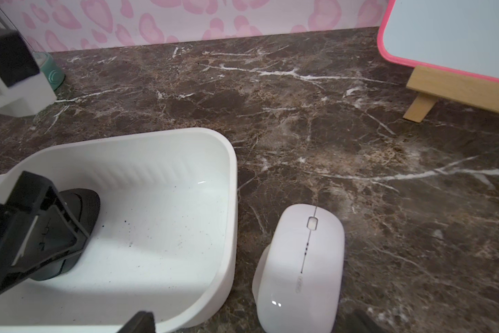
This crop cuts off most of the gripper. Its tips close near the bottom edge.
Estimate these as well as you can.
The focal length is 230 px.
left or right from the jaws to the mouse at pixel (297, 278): right
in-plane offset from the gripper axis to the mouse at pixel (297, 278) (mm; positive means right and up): (36, -39)
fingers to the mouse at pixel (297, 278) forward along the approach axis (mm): 62
